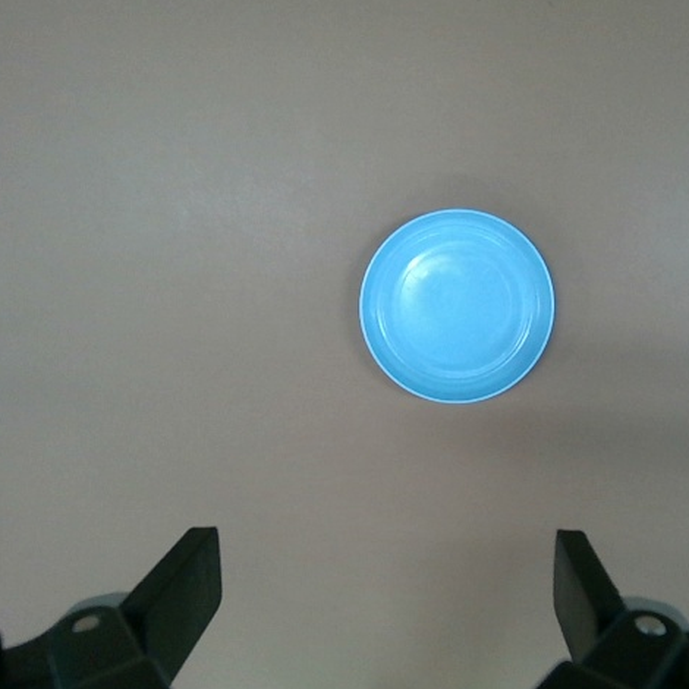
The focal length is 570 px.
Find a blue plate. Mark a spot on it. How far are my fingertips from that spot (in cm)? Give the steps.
Where the fingertips would meet: at (386, 562), depth ≈ 16.4 cm
Blue plate: at (455, 305), depth ≈ 60.5 cm
Forward = object depth - fingertip depth = 60.5 - 16.4 = 44.1 cm
Right of the fingertips ≈ 4.5 cm
Down from the fingertips ≈ -10.7 cm
Total distance = √(forward² + right² + down²) = √(44.1² + 4.5² + (-10.7)²) = 45.6 cm
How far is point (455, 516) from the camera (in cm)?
64.2
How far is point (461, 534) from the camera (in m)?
0.644
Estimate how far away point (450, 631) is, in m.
0.662
